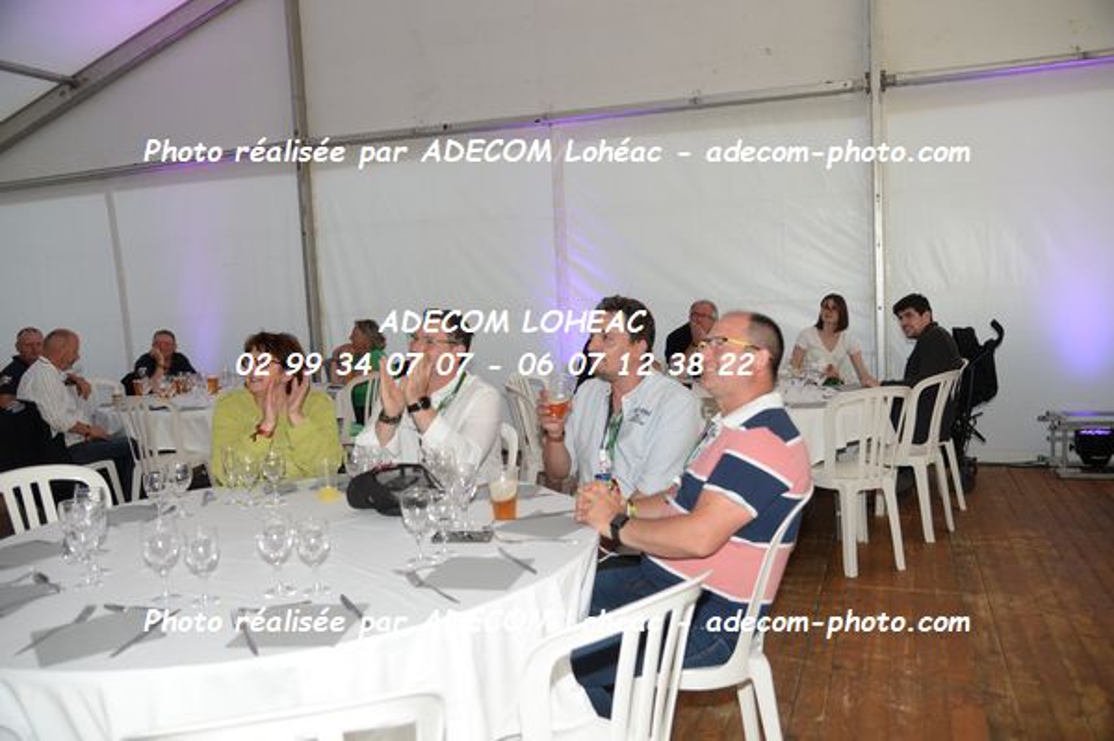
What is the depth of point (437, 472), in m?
2.43
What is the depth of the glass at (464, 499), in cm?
245.1
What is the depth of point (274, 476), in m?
2.53
